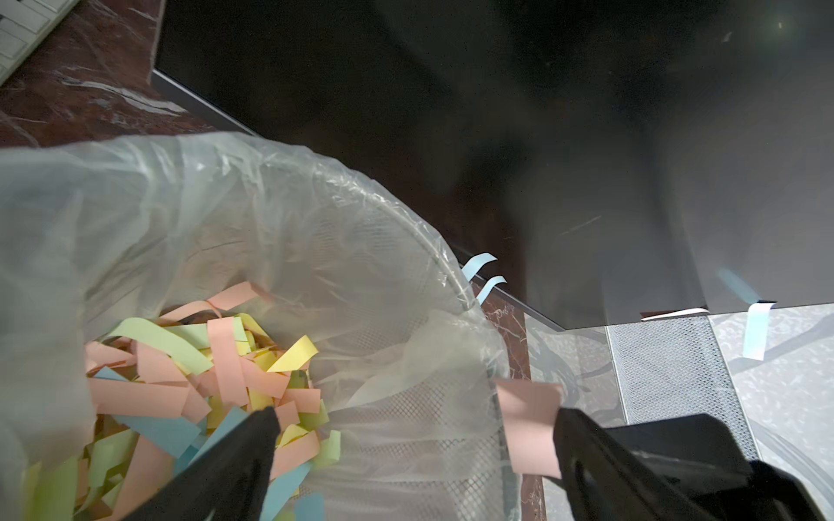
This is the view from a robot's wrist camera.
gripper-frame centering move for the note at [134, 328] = left 0.186 m; down 0.038 m
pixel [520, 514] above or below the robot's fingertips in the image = below
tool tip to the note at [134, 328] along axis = 0.091 m
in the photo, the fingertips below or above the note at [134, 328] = below
